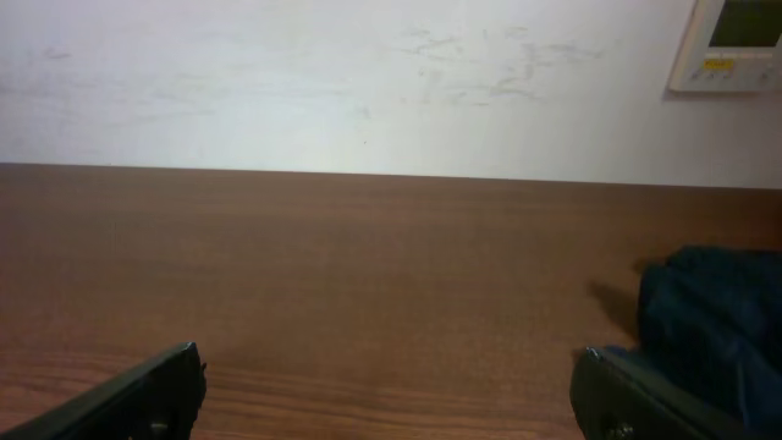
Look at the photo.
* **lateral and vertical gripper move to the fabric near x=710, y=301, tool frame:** right 24.5 cm, then down 11.1 cm
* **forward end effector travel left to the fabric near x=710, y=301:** 17.6 cm
